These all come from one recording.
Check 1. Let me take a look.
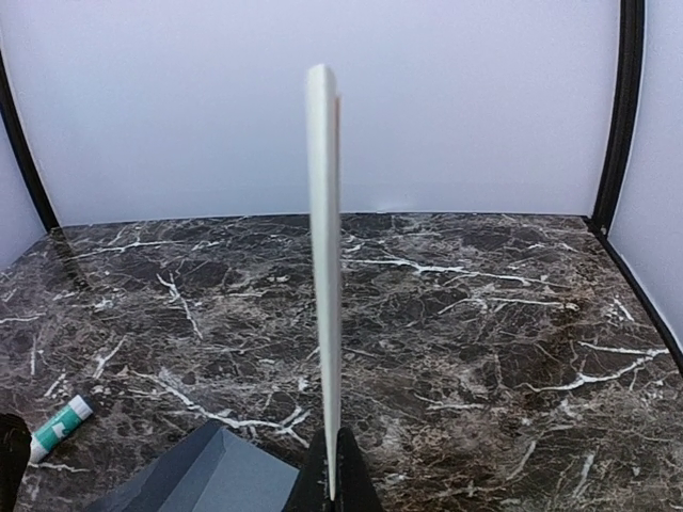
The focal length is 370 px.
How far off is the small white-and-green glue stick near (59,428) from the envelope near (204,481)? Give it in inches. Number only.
6.5
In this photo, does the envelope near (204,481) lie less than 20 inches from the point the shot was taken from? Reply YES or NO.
YES
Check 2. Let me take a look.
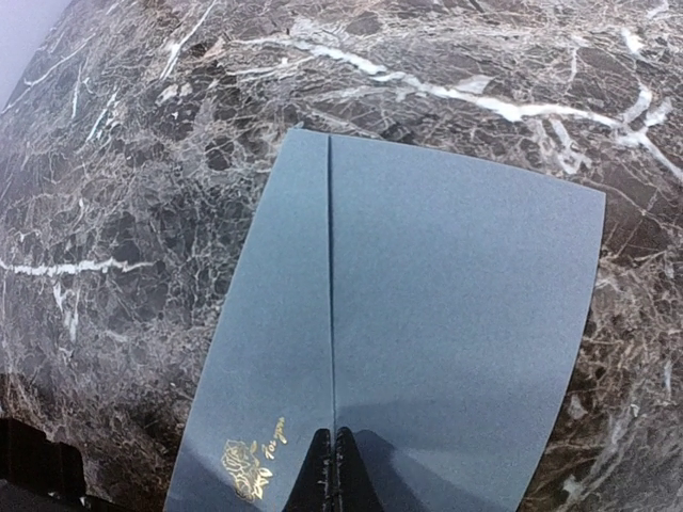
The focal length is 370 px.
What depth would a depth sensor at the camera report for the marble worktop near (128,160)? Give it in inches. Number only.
6.7
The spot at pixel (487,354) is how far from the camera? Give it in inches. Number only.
3.5
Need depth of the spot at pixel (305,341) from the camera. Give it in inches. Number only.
4.3
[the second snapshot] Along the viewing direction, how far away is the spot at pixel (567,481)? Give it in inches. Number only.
2.8
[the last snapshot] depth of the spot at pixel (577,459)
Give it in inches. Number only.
2.9
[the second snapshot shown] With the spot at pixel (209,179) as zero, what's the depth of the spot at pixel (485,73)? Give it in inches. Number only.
-1.2
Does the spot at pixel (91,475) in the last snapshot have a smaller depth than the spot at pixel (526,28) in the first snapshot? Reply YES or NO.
YES
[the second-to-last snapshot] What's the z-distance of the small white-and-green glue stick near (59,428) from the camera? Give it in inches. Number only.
10.0
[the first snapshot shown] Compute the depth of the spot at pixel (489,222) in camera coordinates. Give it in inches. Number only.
20.2
